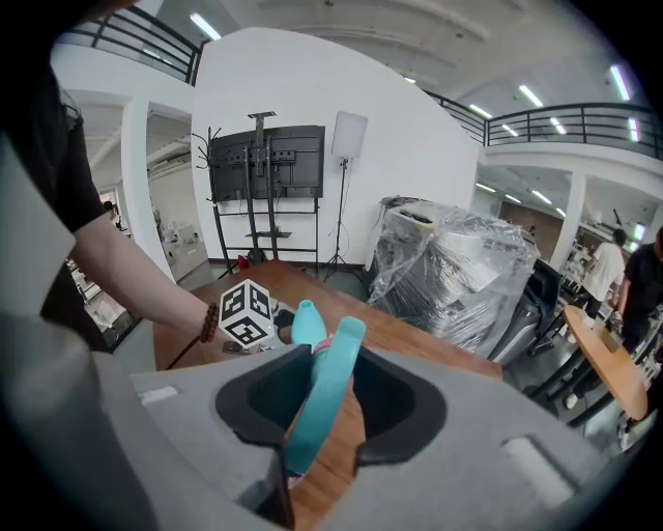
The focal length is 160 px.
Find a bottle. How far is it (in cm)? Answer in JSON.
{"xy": [309, 320], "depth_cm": 27.7}
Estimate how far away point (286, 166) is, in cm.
125.6
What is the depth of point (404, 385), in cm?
5.4
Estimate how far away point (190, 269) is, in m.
2.02
